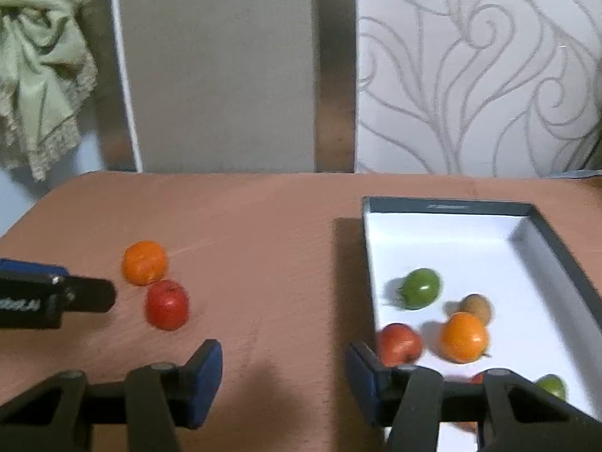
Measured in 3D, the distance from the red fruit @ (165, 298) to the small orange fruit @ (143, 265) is 6 centimeters.
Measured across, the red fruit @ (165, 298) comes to 3 centimeters.
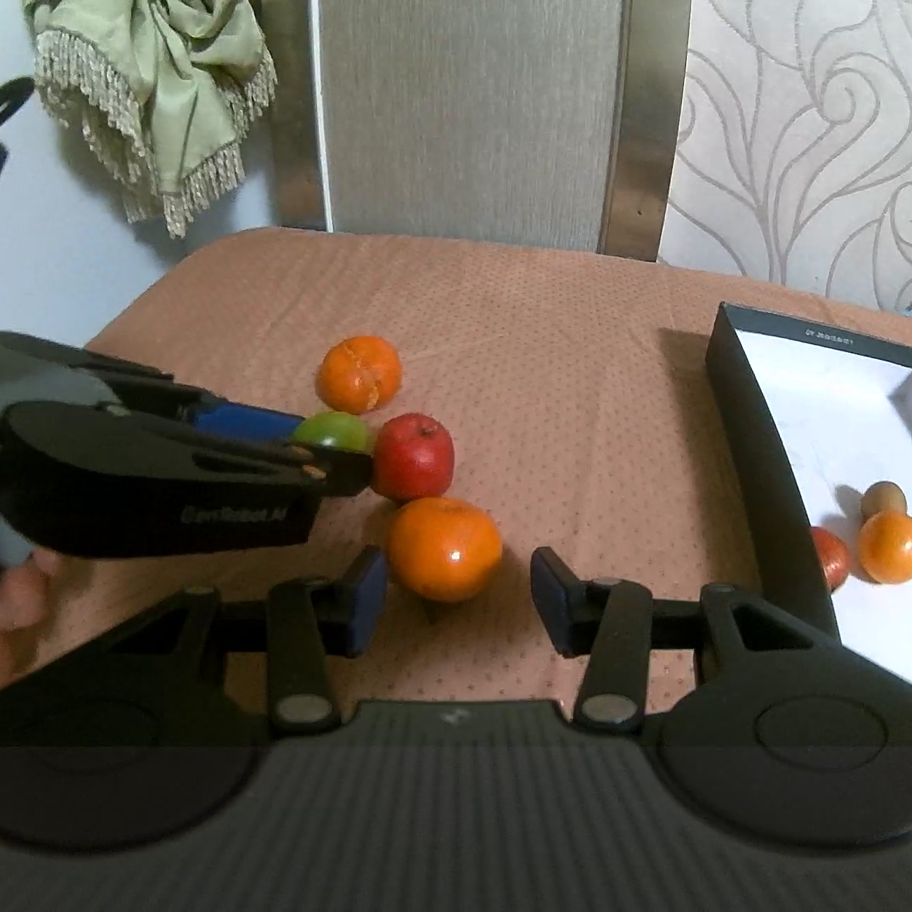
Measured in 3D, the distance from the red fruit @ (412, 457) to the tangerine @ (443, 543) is 4 centimeters.
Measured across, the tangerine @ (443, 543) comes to 4 centimeters.
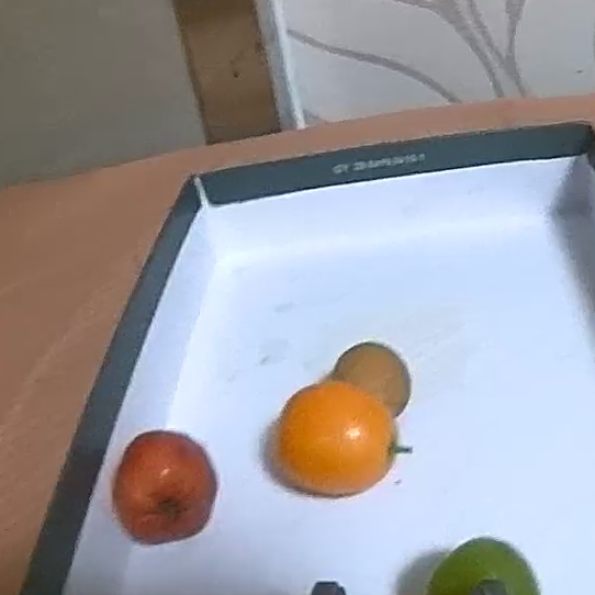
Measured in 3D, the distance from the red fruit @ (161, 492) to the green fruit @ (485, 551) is 9 centimeters.
